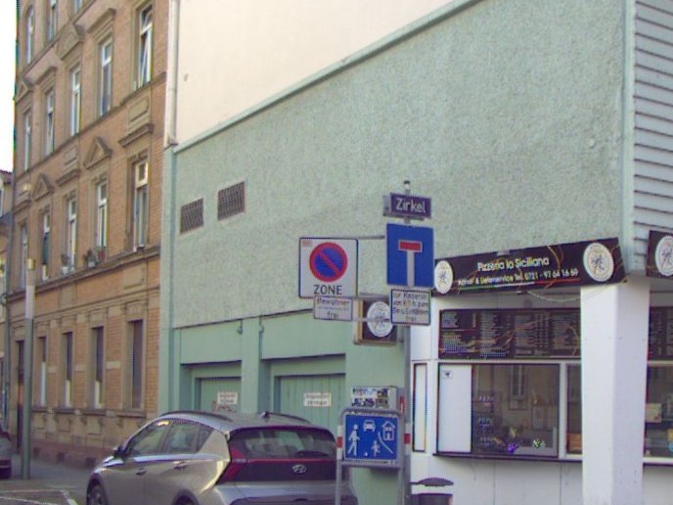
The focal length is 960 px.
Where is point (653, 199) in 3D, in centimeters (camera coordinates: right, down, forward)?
(316, -49, 1006)

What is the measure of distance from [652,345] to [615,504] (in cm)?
227

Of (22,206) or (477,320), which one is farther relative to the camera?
(22,206)

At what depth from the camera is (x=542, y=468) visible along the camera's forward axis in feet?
37.8

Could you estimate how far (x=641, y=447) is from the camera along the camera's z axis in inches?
450

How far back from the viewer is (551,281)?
34.4ft

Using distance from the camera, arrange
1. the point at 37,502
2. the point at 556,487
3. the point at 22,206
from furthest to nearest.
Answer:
1. the point at 22,206
2. the point at 37,502
3. the point at 556,487

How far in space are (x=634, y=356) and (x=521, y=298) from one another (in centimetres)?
207

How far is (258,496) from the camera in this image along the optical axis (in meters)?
8.88

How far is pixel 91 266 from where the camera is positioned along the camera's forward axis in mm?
22229

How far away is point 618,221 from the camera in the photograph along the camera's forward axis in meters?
9.93

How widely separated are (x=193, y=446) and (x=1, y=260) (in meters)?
22.5

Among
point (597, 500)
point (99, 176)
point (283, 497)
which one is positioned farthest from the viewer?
point (99, 176)

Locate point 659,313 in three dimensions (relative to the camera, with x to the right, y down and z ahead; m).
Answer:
(3.69, 0.70, 11.36)

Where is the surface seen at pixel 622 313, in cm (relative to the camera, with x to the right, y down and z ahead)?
(289, 61, 1002)

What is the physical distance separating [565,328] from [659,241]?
2.01 meters

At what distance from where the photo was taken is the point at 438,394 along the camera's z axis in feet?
39.5

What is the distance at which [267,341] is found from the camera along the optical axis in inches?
610

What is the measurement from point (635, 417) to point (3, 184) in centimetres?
2472

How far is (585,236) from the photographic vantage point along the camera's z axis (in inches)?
399

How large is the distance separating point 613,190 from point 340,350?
198 inches
